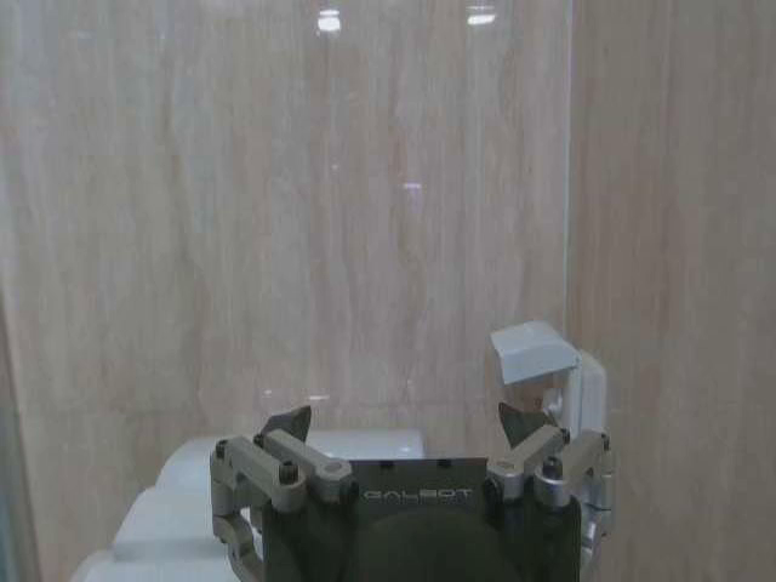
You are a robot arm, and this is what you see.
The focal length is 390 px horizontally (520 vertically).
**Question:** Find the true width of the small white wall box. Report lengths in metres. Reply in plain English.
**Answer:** The small white wall box is roughly 0.100 m across.

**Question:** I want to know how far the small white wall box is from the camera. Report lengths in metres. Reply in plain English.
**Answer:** The distance from the camera to the small white wall box is 0.578 m.

